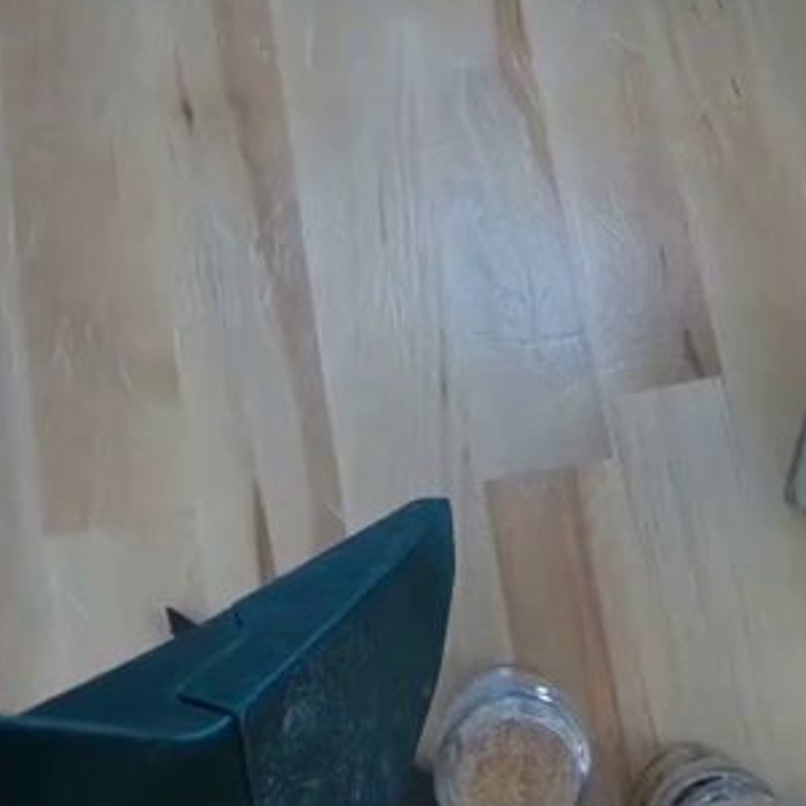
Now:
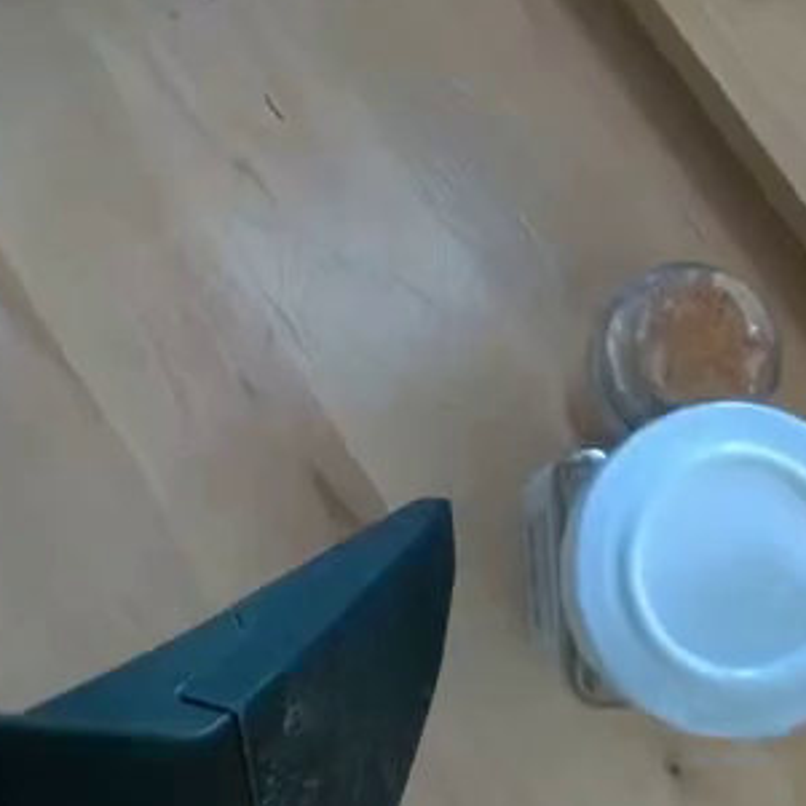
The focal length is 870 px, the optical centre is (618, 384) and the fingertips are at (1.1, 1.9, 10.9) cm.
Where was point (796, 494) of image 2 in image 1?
out of view
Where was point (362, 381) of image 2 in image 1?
[734, 287]
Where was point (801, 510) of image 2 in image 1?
out of view
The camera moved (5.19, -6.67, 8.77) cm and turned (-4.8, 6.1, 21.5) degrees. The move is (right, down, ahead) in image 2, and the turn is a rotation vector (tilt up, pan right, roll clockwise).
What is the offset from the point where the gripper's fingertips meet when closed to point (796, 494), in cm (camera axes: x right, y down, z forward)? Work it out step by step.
In image 1: out of view, so can't triangulate
Estimated depth ≈ 11.8 cm
Right of the camera = (x - centre x) * depth / focal length = (796 - 618) * 11.8 / 870 = 2.4 cm
Down from the camera = (y - centre y) * depth / focal length = (494 - 384) * 11.8 / 870 = 1.5 cm
Offset = (right, down, depth) - fingertips = (2.4, 1.5, 11.8) - (1.1, 1.9, 10.9) = (1.3, -0.4, 0.9) cm
Is that point where the fingertips would close? maybe
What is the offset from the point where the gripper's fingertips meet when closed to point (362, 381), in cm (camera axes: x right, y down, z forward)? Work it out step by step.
In image 1: (734, 287)
Lens distortion: small
With the camera's turn undone = (734, 287) rotated by (4.8, -6.1, -21.5) degrees = (586, 196)
Parallax in x = 586 - 362 = 224 px
Pixels from centre = 586 - 618 = -32 px
Depth = (focal length * move right - pixels from centre * move ahead) / parallax = (870 * 5.19 - (-32) * 8.77) / 224 = (4515.3 - (-280.64)) / 224 = 4795.94 / 224 = 21.4 cm
Right of the camera = (x - centre x) * depth / focal length = (362 - 618) * 21.4 / 870 = -6.3 cm
Down from the camera = (y - centre y) * depth / focal length = (381 - 384) * 21.4 / 870 = -0.1 cm
Offset = (right, down, depth) - fingertips = (-6.3, -0.1, 21.4) - (1.1, 1.9, 10.9) = (-7.4, -2.0, 10.5) cm
Is that point where the fingertips would close? no
